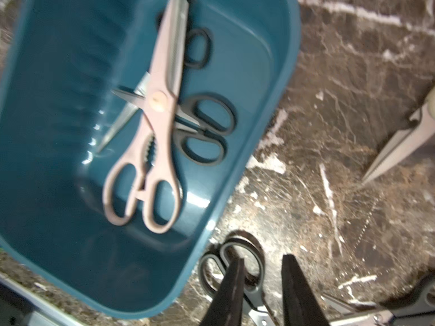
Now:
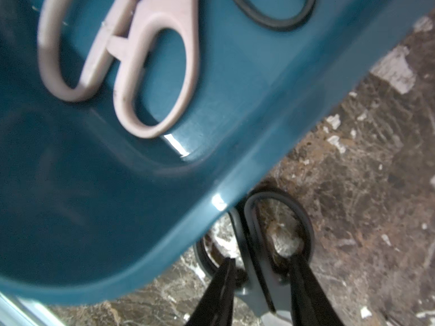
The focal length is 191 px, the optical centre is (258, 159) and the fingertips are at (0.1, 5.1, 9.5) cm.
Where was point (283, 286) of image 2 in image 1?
[253, 291]
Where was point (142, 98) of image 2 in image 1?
[156, 212]
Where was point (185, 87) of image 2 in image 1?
[176, 203]
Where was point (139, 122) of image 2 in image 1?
[158, 225]
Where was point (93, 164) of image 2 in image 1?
[139, 255]
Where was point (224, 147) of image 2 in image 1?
[201, 223]
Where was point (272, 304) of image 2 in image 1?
[252, 304]
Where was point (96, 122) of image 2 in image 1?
[136, 231]
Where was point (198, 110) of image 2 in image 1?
[185, 209]
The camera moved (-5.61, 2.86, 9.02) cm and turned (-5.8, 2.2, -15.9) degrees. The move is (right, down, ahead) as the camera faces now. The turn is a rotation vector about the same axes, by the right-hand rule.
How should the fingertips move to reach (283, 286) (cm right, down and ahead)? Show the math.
Match in image 1: (253, 291)
Lens distortion: small
Corrected for the turn = (253, 291) rotated by (5.8, -2.2, 15.9) degrees = (215, 258)
Parallax in x = 215 - 283 = -68 px
Pixels from centre = 215 - 258 = -43 px
Depth = (focal length * move right - pixels from centre * move ahead) / parallax = (191 * (-5.61) - (-43) * 9.02) / (-68) = (-1071.51 - (-387.86)) / (-68) = -683.65 / (-68) = 10.1 cm
Right of the camera: about 1.3 cm
Down from the camera: about 6.3 cm
Offset = (right, down, depth) - fingertips = (1.3, 6.3, 10.1) - (0.1, 5.1, 9.5) = (1.2, 1.2, 0.6) cm
Between the fingers? maybe
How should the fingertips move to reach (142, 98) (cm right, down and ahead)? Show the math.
Match in image 1: (156, 212)
Lens distortion: small, but non-square pixels can throw off triangulation
Depth: about 9.8 cm
Right of the camera: about -6.0 cm
Down from the camera: about -2.9 cm
Offset = (right, down, depth) - fingertips = (-6.0, -2.9, 9.8) - (0.1, 5.1, 9.5) = (-6.1, -8.0, 0.3) cm
Between the fingers? no
